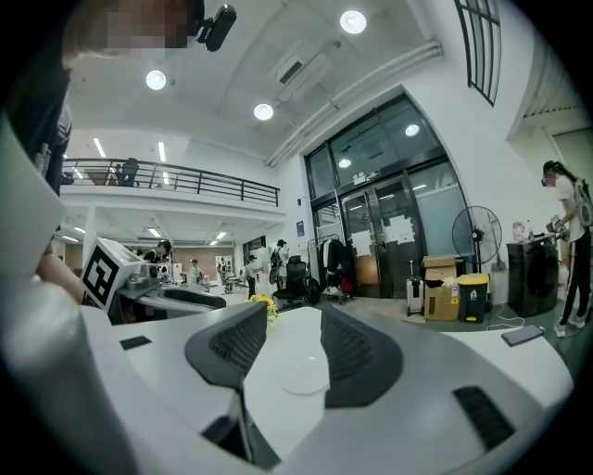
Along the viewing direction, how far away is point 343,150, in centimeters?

Roughly 348.9 centimeters

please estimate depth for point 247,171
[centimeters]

Roughly 430.5 centimeters

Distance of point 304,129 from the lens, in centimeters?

Roughly 359.2 centimeters

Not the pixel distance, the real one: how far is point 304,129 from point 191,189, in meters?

Roughly 3.644 meters

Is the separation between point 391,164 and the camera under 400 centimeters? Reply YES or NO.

YES

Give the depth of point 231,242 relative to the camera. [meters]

Roughly 6.323 meters

